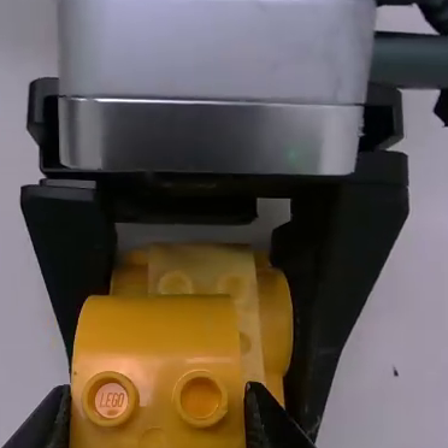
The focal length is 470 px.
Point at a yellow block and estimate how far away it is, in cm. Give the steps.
Pixel: (157, 425)
Edge pixels: (72, 409), (242, 409)
Size in the image = 242 - 72 = 170 px
Physical size ~ 3.1 cm
Depth = focal length * physical size / size in the image = 470 * 3.1 / 170 = 8.6 cm
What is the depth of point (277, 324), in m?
0.127
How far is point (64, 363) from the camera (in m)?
0.167
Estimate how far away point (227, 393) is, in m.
0.084
